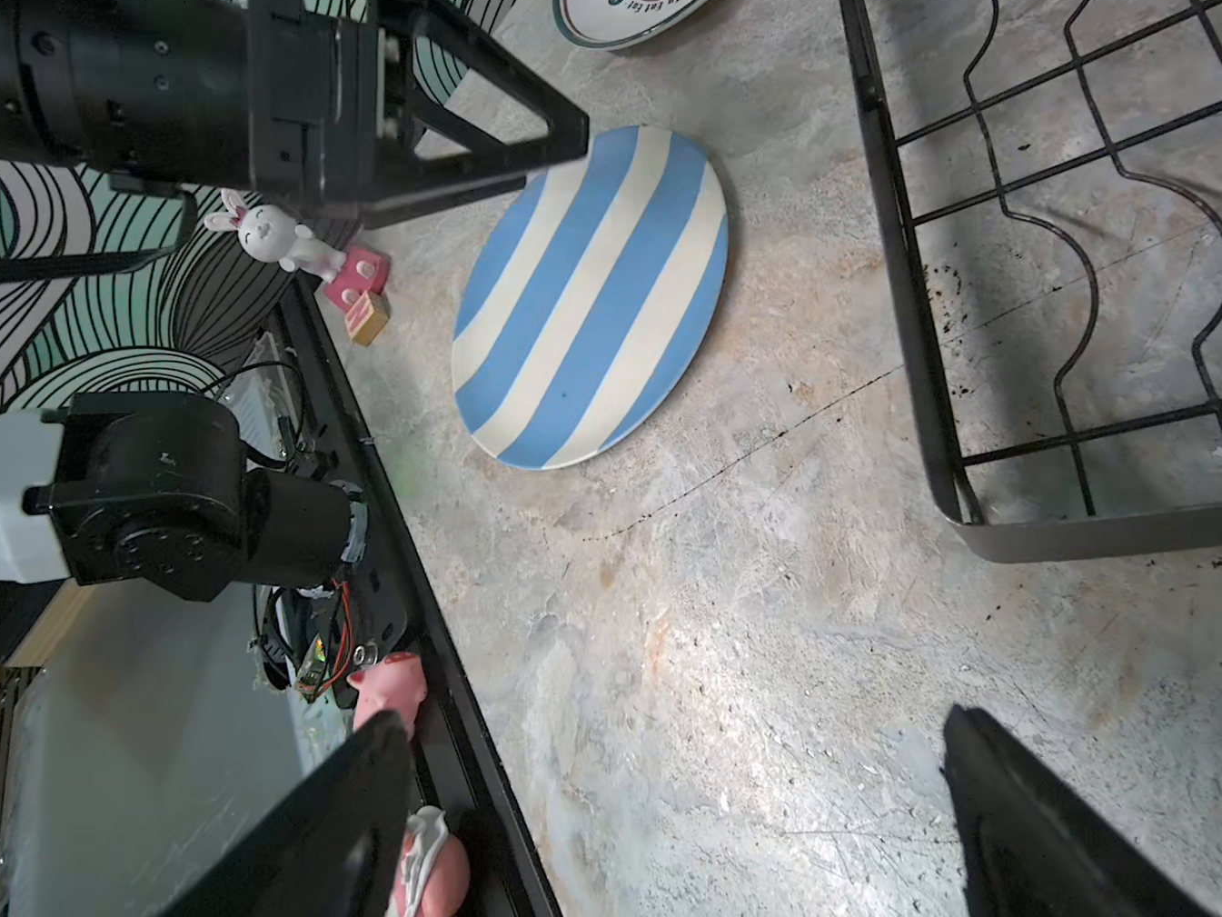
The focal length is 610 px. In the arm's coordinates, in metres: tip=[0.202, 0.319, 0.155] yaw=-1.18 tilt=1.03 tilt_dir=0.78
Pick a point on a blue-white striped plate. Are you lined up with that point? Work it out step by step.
Blue-white striped plate: pixel (602, 262)
Going straight down, the gripper lands at: (896, 721)
Offset right in the image ≈ -0.131 m
Offset up in the image ≈ 0.226 m
Image right, in the arm's axes = (cos(yaw), sin(yaw)) = (cos(-1.18), sin(-1.18)) = (0.381, -0.925)
Image up, in the arm's axes = (-sin(yaw), cos(yaw)) = (0.925, 0.381)
Move = offset right × image right + offset up × image up = -0.131 × (0.381, -0.925) + 0.226 × (0.925, 0.381) = (0.159, 0.207) m
Goal = tip + move = (0.202, 0.319) + (0.159, 0.207) = (0.361, 0.526) m
Length of the move = √(0.159² + 0.207²) = 0.261 m
Lined up (within 0.02 m)? 0.261 ≥ 0.02, so no
